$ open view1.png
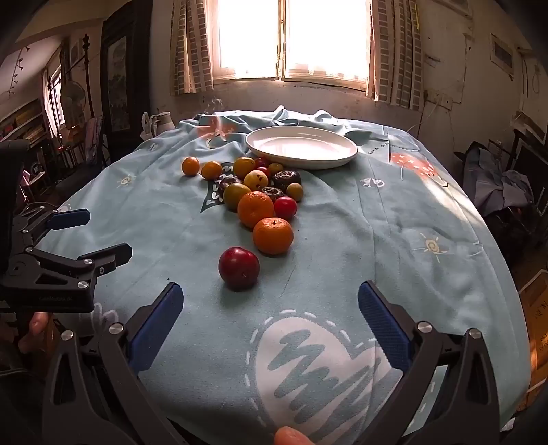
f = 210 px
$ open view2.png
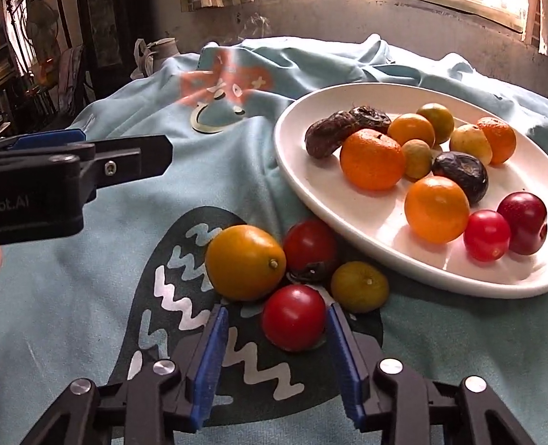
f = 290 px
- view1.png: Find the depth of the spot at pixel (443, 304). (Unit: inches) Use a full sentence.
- In camera coordinates, the spot at pixel (443, 304) has a depth of 6 inches.
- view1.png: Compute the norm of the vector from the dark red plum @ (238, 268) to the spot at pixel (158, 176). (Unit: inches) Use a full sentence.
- A string stretched from the dark red plum @ (238, 268) to the spot at pixel (158, 176) would measure 13 inches.
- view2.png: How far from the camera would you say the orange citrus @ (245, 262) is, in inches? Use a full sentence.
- The range from the camera to the orange citrus @ (245, 262) is 5 inches.
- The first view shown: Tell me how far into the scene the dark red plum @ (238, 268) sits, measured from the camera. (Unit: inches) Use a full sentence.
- From the lens, the dark red plum @ (238, 268) is about 7 inches away.
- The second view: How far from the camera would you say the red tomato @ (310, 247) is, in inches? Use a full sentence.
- The red tomato @ (310, 247) lies at roughly 6 inches from the camera.
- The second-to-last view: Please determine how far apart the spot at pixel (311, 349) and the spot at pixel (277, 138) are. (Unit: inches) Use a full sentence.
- The segment joining the spot at pixel (311, 349) and the spot at pixel (277, 138) has a length of 20 inches.
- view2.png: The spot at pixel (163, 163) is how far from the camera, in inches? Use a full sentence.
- Seen from the camera, the spot at pixel (163, 163) lies at a depth of 5 inches.
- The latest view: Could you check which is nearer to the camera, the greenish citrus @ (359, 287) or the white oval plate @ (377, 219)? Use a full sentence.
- Comparing the greenish citrus @ (359, 287) with the white oval plate @ (377, 219), the nearer to the camera is the greenish citrus.
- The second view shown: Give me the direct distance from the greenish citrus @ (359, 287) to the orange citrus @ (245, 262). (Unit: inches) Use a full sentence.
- Taking depth into account, the greenish citrus @ (359, 287) and the orange citrus @ (245, 262) are 2 inches apart.
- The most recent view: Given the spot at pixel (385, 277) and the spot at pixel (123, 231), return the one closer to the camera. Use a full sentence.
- For the spot at pixel (385, 277) versus the spot at pixel (123, 231), closer to the camera is the spot at pixel (385, 277).
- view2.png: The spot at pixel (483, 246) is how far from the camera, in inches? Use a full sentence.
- The distance from the camera to the spot at pixel (483, 246) is 5 inches.
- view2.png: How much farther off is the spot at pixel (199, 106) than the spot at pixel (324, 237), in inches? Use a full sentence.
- Taking the spot at pixel (324, 237) as the reference, the spot at pixel (199, 106) is farther away by 7 inches.
